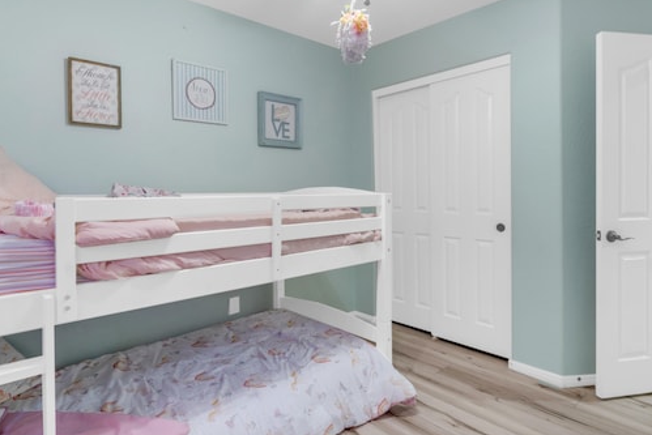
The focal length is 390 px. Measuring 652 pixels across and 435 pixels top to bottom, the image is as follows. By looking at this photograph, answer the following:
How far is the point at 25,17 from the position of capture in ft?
6.06

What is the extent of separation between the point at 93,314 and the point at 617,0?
312 centimetres

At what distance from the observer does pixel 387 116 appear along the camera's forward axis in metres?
3.35

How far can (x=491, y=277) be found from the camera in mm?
2769

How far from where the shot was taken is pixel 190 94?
245cm

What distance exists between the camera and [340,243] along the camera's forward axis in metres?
1.98

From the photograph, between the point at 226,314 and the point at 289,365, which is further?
the point at 226,314

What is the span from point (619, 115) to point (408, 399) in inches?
75.5

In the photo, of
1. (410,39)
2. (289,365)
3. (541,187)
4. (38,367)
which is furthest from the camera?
(410,39)

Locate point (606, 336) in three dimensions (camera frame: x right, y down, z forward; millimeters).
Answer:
(1531, 646, 2241)

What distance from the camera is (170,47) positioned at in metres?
2.35

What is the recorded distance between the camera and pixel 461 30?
2742 mm

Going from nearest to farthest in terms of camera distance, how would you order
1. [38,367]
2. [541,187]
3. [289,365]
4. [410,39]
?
1. [38,367]
2. [289,365]
3. [541,187]
4. [410,39]

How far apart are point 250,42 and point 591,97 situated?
2.21m

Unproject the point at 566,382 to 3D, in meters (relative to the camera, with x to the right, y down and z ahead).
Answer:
(1.39, 0.95, 2.37)

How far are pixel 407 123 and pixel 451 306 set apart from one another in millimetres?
1480

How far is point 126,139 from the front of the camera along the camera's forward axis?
2.22 metres

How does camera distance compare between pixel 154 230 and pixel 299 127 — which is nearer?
pixel 154 230

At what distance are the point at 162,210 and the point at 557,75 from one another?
230 centimetres

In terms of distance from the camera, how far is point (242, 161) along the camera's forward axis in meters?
2.77

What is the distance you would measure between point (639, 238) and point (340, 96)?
2.32 meters

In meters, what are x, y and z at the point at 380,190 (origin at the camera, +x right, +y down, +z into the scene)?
(0.47, -0.24, 3.44)

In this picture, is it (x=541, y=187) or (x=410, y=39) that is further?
(x=410, y=39)
